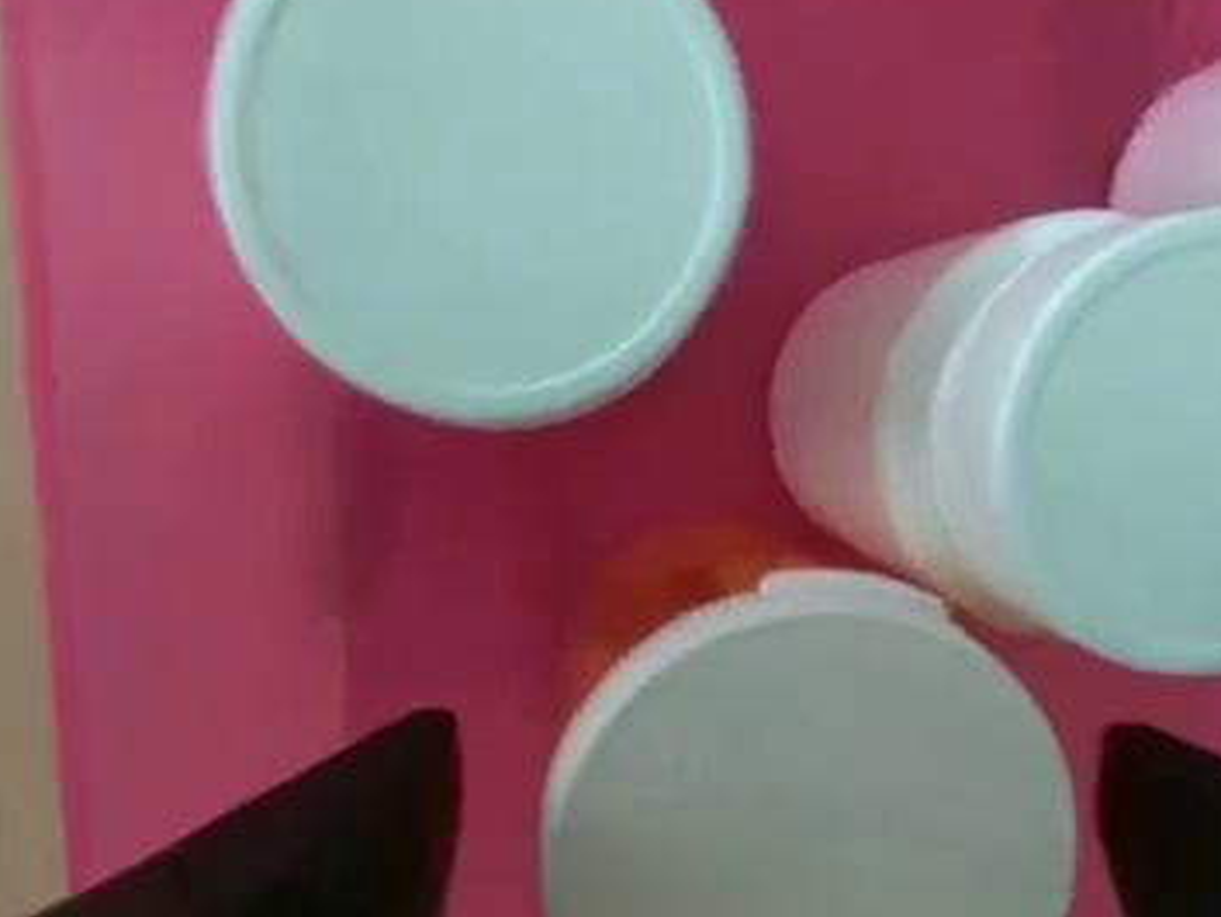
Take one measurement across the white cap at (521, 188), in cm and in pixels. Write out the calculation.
Real size ≈ 3.5 cm
Edge pixels: (216, 188), (745, 188)
Size in the image = 745 - 216 = 529 px
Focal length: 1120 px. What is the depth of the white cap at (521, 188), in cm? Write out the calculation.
Distance from the camera = focal length × real size / size in the image = 1120 × 3.5 / 529 = 7.4 cm
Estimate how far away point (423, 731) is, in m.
0.104
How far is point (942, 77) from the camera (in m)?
0.148
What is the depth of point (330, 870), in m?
0.078
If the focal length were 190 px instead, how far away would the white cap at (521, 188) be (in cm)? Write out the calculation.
Distance from the camera = focal length × real size / size in the image = 190 × 3.5 / 529 = 1.3 cm
